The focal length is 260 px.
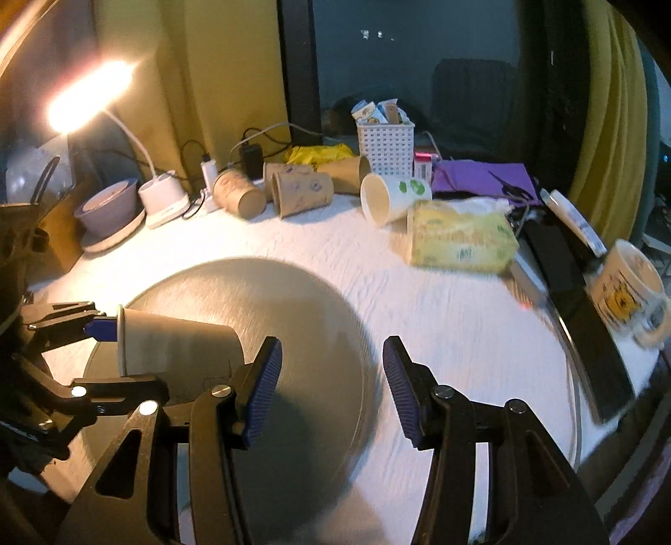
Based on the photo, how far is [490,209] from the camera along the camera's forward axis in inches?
9.33

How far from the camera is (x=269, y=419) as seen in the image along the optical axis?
6.31 inches

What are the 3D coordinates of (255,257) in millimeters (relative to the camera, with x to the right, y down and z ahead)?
(-94, -22, 307)

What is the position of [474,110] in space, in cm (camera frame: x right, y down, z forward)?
(44.4, -51.7, 59.5)

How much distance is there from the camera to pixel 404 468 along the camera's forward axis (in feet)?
0.424

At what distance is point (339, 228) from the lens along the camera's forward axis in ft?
1.141

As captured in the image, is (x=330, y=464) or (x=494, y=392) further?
(x=494, y=392)

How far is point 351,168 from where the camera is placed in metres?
0.381

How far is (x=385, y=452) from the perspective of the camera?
0.140m

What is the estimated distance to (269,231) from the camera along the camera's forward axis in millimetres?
356

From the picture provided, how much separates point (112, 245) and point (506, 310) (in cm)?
62.0

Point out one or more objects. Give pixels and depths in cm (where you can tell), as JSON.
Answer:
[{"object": "white paper cup", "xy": [391, 196], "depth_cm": 29.8}, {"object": "white textured tablecloth", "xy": [440, 310], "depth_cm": 22.6}, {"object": "white basket", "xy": [386, 144], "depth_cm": 39.7}, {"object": "mug", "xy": [629, 284]}, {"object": "yellow tissue pack", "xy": [461, 242], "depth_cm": 23.8}, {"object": "lit desk lamp", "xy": [90, 90]}]

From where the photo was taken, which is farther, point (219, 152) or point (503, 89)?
point (503, 89)

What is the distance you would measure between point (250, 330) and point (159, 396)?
0.126m

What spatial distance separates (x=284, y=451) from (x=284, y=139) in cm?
51.5

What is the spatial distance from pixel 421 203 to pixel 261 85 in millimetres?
361

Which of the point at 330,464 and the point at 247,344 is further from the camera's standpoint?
the point at 247,344

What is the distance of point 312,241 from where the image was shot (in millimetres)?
327
